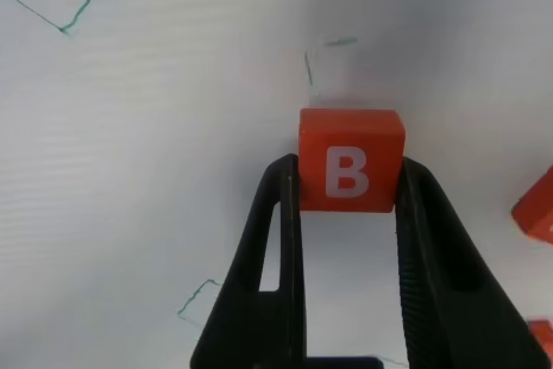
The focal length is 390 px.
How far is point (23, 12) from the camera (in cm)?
12.2
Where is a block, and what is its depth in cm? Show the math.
Pixel: (351, 138)
Edges: (299, 160), (401, 160)
Size in the image = 401 - 299 = 102 px
Actual size ≈ 3.1 cm
Distance = focal length * actual size / size in the image = 390 * 3.1 / 102 = 11.9 cm
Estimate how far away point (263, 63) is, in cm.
13.2
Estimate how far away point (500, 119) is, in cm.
14.5
